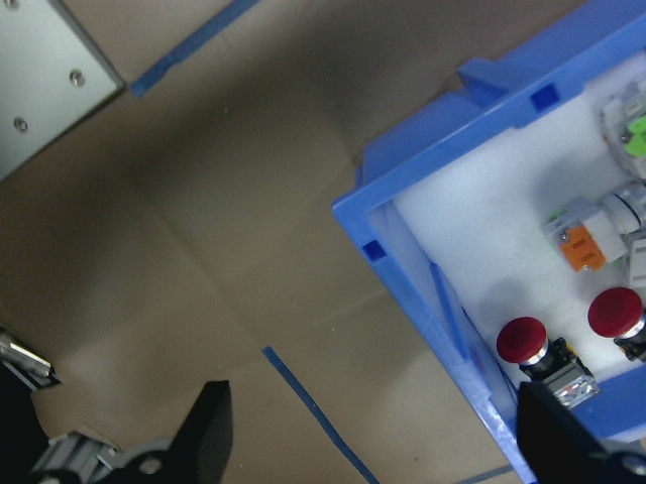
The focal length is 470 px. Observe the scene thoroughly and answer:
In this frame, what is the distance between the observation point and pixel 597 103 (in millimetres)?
298

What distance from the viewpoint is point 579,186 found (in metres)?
0.32

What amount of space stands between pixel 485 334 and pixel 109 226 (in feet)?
1.04

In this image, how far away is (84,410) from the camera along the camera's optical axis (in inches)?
18.56

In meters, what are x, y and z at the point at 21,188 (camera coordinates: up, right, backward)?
(0.043, -0.241, -0.367)

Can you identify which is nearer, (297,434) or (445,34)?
(445,34)

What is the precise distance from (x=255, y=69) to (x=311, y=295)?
0.589 ft

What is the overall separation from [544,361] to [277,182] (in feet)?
0.79

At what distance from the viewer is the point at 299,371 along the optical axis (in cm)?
42.2

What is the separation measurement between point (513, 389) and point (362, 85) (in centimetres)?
26.6

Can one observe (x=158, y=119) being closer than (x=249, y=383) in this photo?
Yes

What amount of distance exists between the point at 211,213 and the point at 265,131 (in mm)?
79

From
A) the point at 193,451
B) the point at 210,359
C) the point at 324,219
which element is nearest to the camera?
the point at 193,451

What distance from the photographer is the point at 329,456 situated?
466 millimetres

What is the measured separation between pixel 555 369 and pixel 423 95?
0.735ft

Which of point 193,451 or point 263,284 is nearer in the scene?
point 193,451

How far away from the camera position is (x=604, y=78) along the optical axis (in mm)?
290

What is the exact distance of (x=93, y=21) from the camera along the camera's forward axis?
0.31m

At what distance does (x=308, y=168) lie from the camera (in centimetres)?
34.0

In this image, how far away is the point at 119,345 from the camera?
429mm

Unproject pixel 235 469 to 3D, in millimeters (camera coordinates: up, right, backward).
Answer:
(-237, -96, -487)

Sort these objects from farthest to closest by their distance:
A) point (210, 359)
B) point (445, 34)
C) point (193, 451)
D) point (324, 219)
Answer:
1. point (210, 359)
2. point (324, 219)
3. point (445, 34)
4. point (193, 451)

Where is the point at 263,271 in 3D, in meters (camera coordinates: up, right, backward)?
(-0.024, -0.051, -0.380)
